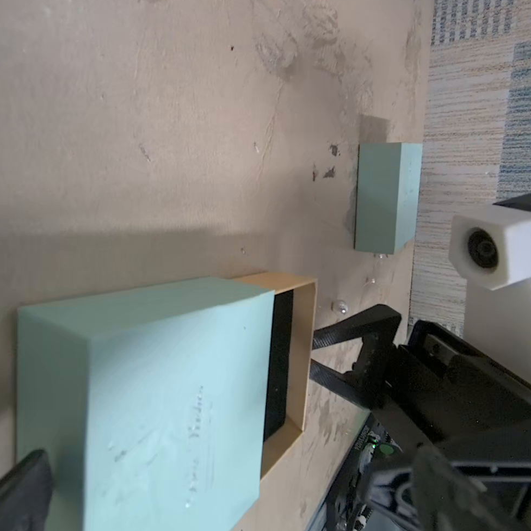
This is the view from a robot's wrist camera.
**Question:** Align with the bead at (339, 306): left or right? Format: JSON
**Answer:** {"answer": "right"}

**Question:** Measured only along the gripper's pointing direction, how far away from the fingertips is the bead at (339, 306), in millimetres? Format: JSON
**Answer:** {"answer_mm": 198}

